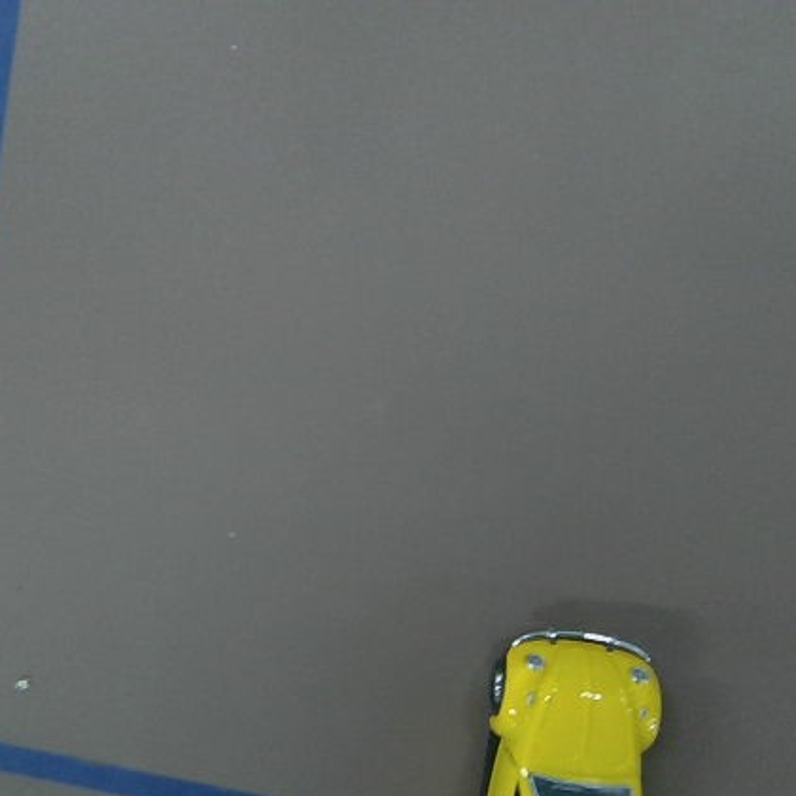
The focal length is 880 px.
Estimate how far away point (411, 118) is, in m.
0.269
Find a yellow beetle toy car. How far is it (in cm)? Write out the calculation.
Location: (575, 698)
Endpoints: (494, 765), (639, 784)
Size in pixels = √((639 − 494)² + (784 − 765)²) = 146 px
Physical size ≈ 4.2 cm
Depth = focal length × physical size ÷ size in pixels = 880 × 4.2 ÷ 146 = 25.3 cm
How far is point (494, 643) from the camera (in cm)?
28.9
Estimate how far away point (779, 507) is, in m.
0.279
